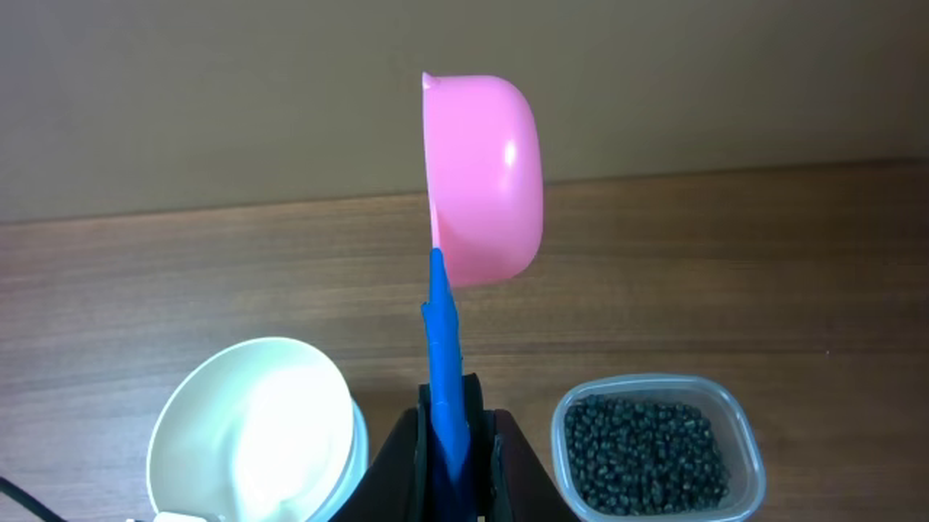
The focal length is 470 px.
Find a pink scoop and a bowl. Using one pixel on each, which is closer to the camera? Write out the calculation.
Pink scoop: pixel (479, 179), depth ≈ 11.5 cm
Bowl: pixel (691, 390), depth ≈ 41.3 cm
Depths: 11.5 < 41.3
Answer: pink scoop
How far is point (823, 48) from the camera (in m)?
0.475
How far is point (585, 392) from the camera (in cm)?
40.9
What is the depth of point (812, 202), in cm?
58.9
